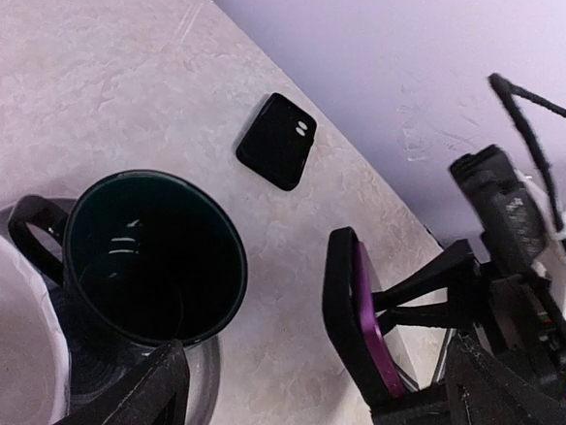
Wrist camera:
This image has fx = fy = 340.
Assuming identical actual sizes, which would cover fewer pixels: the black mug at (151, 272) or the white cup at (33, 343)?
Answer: the black mug
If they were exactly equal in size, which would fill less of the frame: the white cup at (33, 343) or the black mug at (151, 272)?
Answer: the black mug
